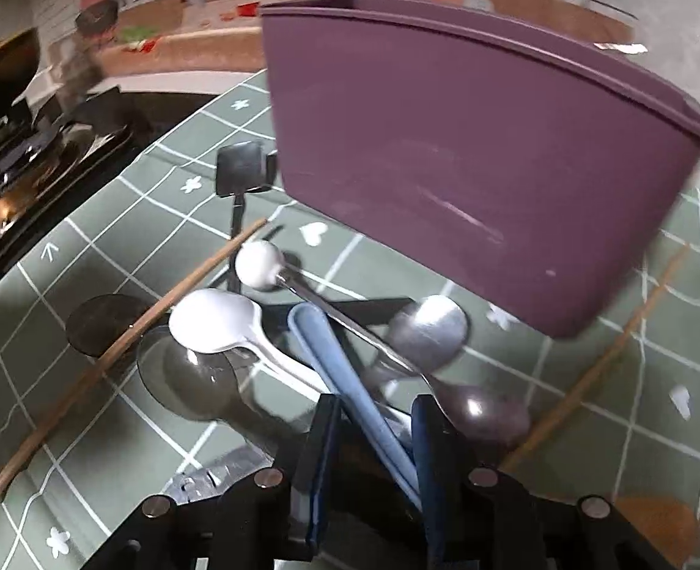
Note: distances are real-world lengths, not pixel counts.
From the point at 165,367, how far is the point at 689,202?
34.1cm

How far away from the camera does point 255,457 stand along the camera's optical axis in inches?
4.73

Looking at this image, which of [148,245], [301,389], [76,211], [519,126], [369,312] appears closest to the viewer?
[519,126]

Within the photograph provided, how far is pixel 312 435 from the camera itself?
9.2 centimetres

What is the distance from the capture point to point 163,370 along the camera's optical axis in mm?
132

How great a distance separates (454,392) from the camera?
13.3cm

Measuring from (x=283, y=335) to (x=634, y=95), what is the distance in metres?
0.148

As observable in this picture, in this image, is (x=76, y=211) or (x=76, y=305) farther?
(x=76, y=211)

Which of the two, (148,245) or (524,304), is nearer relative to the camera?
(524,304)

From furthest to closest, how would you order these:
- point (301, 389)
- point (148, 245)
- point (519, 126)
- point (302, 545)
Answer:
point (148, 245) → point (301, 389) → point (519, 126) → point (302, 545)

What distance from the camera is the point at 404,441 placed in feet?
0.395

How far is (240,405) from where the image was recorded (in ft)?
0.434

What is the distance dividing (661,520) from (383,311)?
5.68 inches

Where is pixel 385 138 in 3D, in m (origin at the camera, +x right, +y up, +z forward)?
(0.013, 0.057, 0.138)

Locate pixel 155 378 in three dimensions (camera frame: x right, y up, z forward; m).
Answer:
(-0.077, -0.035, 0.130)

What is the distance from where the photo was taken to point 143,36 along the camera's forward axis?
415 millimetres

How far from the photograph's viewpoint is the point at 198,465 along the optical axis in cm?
11.8

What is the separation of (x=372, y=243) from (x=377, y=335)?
51 millimetres

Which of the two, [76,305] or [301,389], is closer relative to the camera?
[301,389]

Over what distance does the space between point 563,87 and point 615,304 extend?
12.1 centimetres

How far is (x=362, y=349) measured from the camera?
147mm

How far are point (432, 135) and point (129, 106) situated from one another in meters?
0.298

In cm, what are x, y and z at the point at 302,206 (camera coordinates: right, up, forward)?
(-2.6, 4.3, 20.4)
